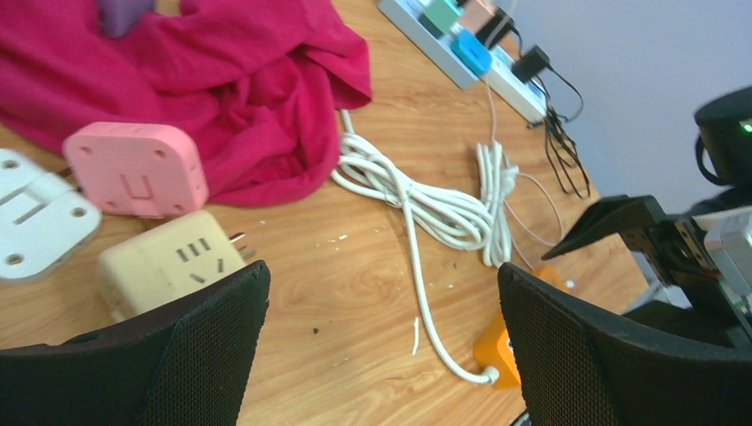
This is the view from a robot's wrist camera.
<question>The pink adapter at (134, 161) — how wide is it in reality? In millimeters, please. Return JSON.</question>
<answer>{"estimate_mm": 68}</answer>
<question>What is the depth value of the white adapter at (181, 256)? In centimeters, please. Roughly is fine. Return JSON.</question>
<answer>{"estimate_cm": 19}</answer>
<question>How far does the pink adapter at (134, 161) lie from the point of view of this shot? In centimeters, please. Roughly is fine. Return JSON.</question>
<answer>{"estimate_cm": 21}</answer>
